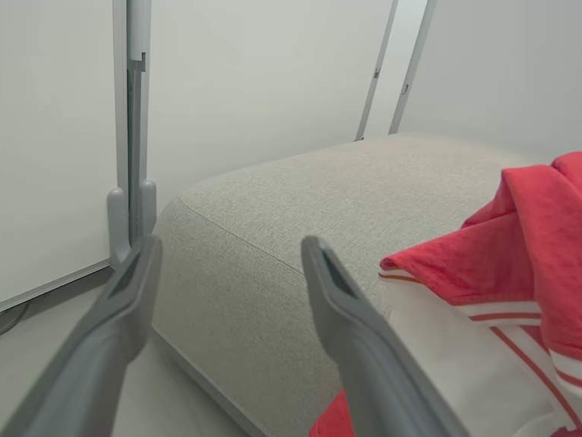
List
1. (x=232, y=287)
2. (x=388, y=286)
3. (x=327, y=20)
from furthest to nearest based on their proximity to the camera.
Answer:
(x=327, y=20) → (x=232, y=287) → (x=388, y=286)

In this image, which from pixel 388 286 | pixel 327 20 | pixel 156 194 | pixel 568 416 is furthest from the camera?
pixel 327 20

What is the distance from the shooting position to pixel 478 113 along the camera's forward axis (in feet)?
4.22

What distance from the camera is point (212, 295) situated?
45.1cm

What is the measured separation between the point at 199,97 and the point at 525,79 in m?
0.99

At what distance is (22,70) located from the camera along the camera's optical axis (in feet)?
1.62

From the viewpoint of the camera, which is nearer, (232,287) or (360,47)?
(232,287)

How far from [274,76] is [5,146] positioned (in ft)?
2.19

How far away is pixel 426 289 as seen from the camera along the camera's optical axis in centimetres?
25.2

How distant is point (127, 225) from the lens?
0.77m

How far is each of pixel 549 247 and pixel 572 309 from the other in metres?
0.03

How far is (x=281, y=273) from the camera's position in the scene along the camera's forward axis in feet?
1.33

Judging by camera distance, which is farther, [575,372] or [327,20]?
[327,20]

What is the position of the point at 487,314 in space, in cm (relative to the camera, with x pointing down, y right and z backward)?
(5.5, 11.1, -22.4)

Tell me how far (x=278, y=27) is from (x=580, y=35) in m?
0.84

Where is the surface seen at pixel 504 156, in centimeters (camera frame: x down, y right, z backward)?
(-14.4, 49.1, -91.5)

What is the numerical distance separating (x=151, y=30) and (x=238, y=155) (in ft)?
1.35

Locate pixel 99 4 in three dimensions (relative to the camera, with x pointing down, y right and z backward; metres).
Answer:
(-0.345, -0.305, -0.553)

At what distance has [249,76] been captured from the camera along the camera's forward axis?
0.90m

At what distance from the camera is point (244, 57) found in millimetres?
861

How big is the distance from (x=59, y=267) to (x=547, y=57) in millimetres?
1395

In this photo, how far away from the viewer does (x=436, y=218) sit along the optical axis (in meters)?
0.51

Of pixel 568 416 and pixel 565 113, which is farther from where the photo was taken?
pixel 565 113
